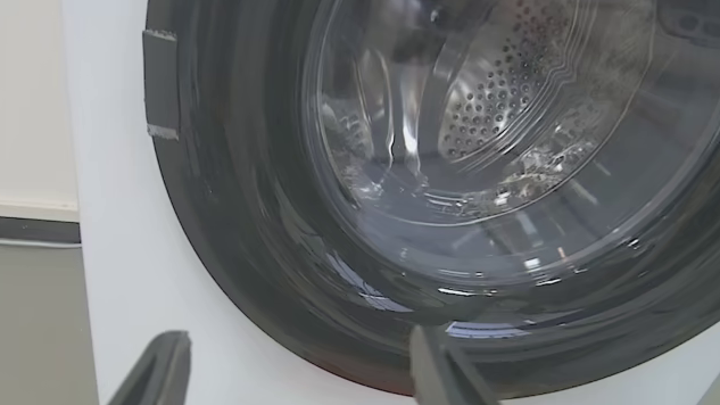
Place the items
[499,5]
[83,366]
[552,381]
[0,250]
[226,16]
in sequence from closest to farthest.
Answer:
[226,16]
[499,5]
[552,381]
[83,366]
[0,250]

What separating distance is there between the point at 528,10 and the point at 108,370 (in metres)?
0.451

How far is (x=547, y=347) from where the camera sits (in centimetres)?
46.4

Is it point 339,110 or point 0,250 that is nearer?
point 339,110

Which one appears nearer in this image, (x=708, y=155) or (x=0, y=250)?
(x=708, y=155)

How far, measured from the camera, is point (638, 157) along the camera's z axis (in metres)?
0.457

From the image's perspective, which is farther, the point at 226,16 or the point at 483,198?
the point at 483,198

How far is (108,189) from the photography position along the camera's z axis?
0.393 metres

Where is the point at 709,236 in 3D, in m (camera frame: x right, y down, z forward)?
(0.262, 0.026, 0.437)

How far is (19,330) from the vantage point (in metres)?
0.761

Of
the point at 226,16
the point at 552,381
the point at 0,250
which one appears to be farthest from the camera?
the point at 0,250

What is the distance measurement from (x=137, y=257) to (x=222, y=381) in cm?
15.1

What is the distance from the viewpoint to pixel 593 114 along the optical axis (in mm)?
454

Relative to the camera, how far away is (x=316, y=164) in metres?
0.418

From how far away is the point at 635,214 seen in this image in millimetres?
458

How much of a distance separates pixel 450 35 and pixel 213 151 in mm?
188

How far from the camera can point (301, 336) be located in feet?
1.453

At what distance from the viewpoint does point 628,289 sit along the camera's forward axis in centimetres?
45.2

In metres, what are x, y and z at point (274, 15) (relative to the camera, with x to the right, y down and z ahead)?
(-0.054, -0.117, 0.356)

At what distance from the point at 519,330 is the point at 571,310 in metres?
0.044

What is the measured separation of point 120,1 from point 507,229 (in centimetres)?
33.2

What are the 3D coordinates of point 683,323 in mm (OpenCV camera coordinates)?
(261, 99, 460)

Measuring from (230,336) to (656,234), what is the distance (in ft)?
1.169
